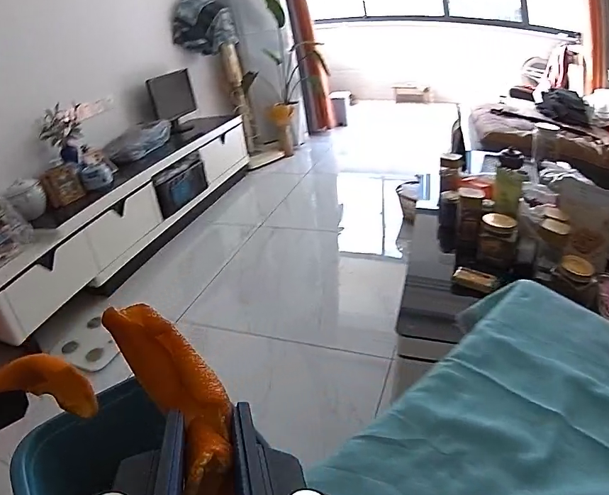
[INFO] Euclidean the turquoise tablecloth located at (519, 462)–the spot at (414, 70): 500.8 cm.
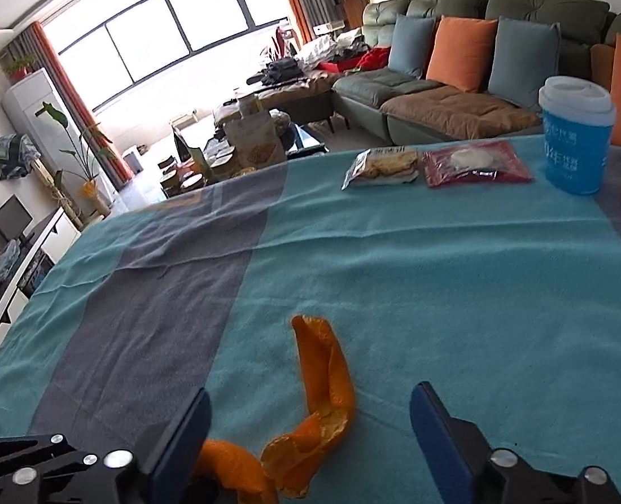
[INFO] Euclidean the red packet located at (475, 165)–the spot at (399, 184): 6.3 cm.
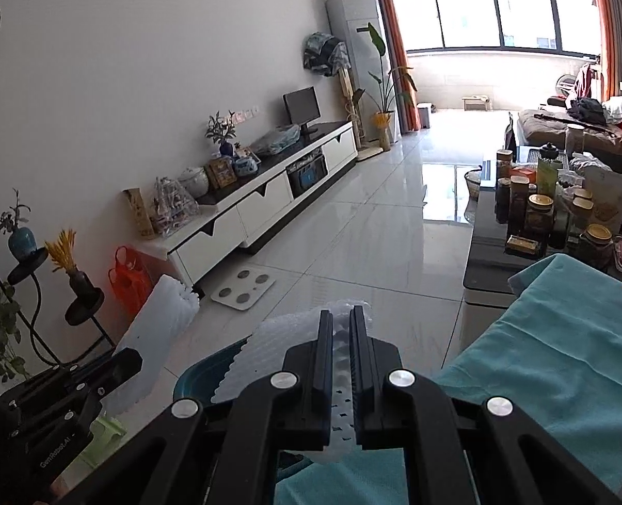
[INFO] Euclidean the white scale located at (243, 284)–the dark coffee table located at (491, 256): 125.5 cm.
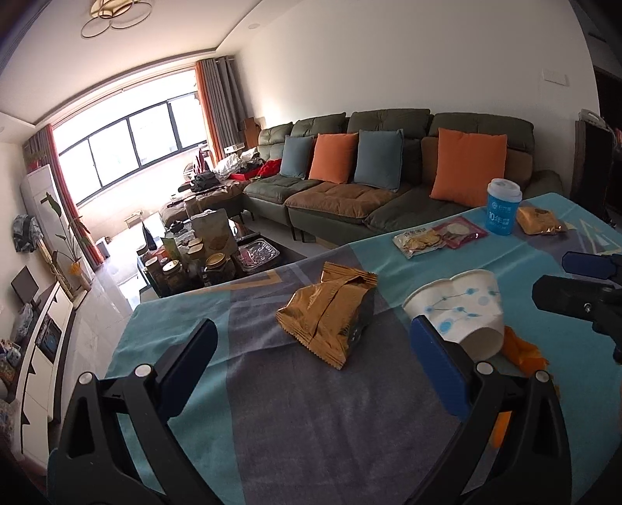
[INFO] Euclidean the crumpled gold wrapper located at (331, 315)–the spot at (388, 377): 7.2 cm.
